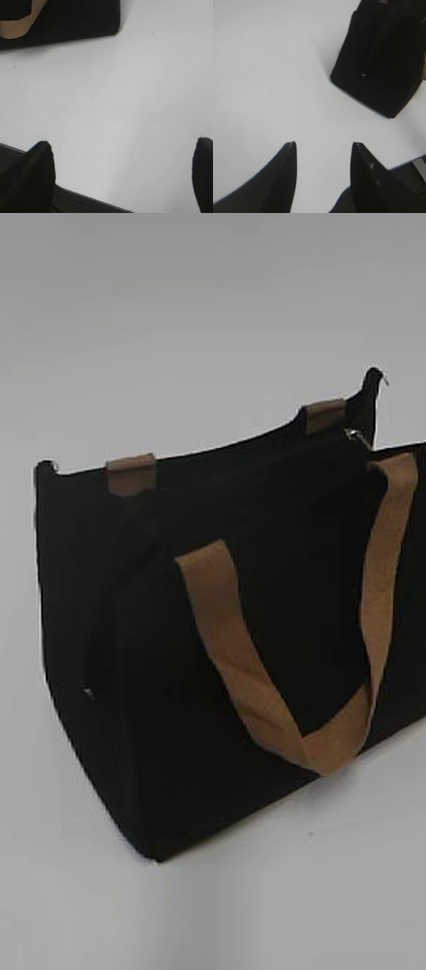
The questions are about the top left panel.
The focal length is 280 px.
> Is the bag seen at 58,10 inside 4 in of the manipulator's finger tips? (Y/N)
N
